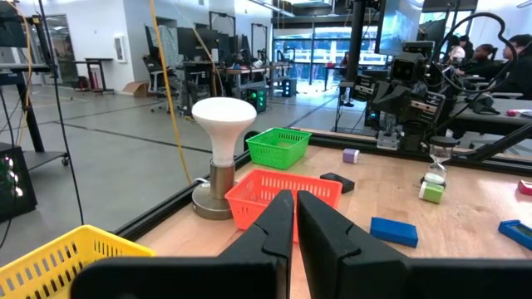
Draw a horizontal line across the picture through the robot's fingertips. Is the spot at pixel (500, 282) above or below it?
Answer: below
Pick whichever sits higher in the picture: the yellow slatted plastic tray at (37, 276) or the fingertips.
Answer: the fingertips
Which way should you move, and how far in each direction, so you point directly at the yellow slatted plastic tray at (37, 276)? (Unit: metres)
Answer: left: 0.240 m, down: 0.152 m
